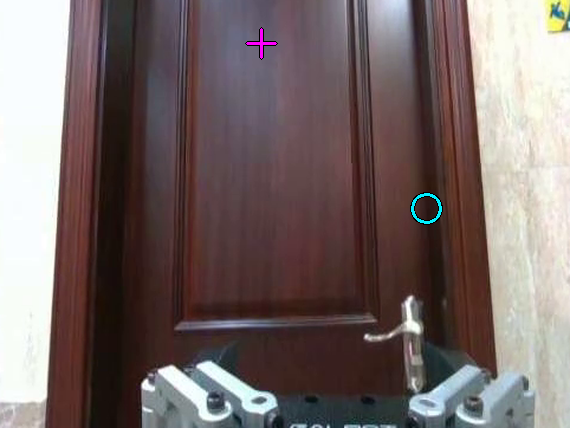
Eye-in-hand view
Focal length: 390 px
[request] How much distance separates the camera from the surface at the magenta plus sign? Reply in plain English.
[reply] Maybe 0.90 m.
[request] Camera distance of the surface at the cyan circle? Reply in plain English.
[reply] About 0.78 m from the camera.
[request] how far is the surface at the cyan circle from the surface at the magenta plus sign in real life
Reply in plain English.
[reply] Just about 0.47 m.
